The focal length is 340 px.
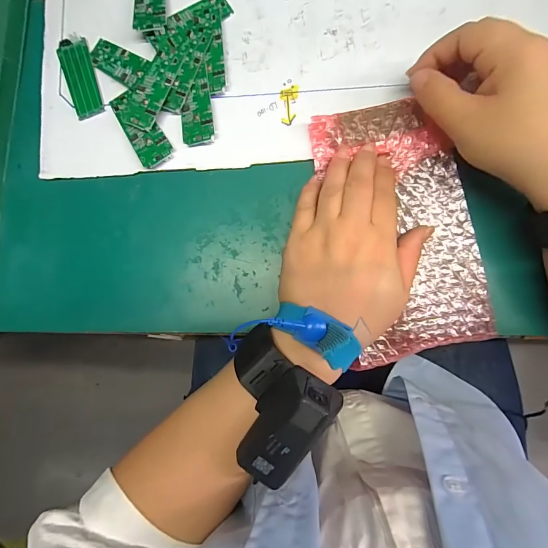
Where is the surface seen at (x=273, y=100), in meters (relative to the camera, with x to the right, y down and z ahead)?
(0.000, -0.143, 0.276)

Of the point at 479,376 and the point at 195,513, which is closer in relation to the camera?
the point at 195,513

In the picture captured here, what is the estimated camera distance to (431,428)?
0.245m

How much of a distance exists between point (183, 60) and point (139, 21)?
0.051 meters

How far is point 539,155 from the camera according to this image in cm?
19.7

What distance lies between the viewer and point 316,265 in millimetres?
227

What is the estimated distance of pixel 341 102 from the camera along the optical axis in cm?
27.1

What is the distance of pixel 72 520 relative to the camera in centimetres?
23.0

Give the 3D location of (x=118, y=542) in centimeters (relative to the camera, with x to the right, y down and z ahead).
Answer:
(-9.7, 16.7, 22.0)

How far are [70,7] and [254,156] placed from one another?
0.715ft

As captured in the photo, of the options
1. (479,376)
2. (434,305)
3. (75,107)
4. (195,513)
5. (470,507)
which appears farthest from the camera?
(479,376)

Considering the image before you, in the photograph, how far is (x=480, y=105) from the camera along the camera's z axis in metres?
0.208

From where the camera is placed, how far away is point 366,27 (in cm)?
27.4

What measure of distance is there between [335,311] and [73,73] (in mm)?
296

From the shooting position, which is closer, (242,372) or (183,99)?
(242,372)

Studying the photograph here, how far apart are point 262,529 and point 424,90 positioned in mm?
288

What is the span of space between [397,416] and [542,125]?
22.3cm

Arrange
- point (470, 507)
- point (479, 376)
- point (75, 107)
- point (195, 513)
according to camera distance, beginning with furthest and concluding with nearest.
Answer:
point (479, 376)
point (75, 107)
point (195, 513)
point (470, 507)

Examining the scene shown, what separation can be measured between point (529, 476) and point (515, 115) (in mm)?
206

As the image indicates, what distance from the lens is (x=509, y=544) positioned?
6.58 inches

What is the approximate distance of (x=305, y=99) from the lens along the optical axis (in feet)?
0.900

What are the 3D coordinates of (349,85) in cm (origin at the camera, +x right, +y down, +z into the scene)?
(6.1, -15.3, 27.3)

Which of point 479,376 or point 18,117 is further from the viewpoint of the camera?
point 479,376
